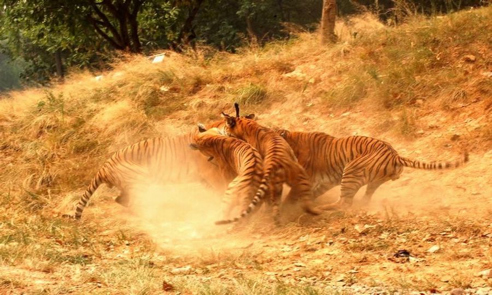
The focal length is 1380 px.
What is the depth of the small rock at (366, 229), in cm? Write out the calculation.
Opposite edges: (353, 227), (375, 226)
Physical size ≈ 20.7 cm
Size in the image = √((375 − 353)² + (227 − 226)²) = 22 px
Depth = focal length × physical size / size in the image = 1380 × 20.7 / 22 = 1298.5 cm
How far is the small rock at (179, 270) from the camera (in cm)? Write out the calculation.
Opposite edges: (170, 272), (192, 268)
Physical size ≈ 18.7 cm
Size in the image = √((192 − 170)² + (272 − 268)²) = 22 px
Depth = focal length × physical size / size in the image = 1380 × 18.7 / 22 = 1173.0 cm
